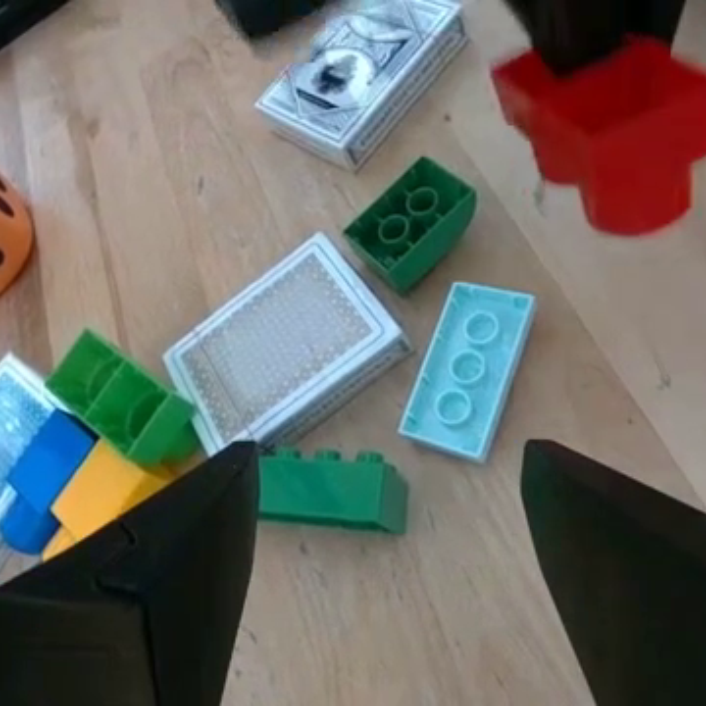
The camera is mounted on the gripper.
- As a shutter curtain closes across the frame starting from the right, which is hidden last, the long green brick at 328,491 or the yellow brick at 110,487?
- the yellow brick
- Suppose the yellow brick at 110,487 gets carried past the long green brick at 328,491 to its far side. Would it go left or right across the image?
- right
